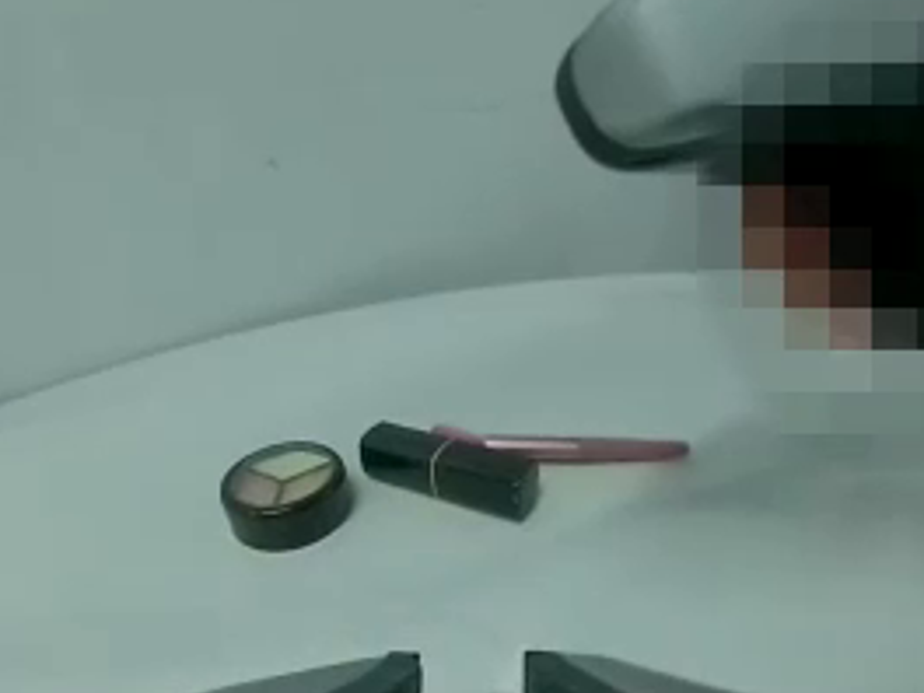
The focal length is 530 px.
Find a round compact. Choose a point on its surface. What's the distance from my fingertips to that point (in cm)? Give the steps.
Where the fingertips would meet: pixel (530, 640), depth ≈ 11.0 cm
Round compact: pixel (285, 495), depth ≈ 18.8 cm
Forward = object depth - fingertip depth = 18.8 - 11.0 = 7.8 cm
Right of the fingertips ≈ -8.6 cm
Down from the fingertips ≈ -1.7 cm
Distance = √(forward² + right² + down²) = √(7.8² + (-8.6)² + (-1.7)²) = 11.7 cm
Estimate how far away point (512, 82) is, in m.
0.49
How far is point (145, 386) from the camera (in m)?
0.31
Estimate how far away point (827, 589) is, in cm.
15.7
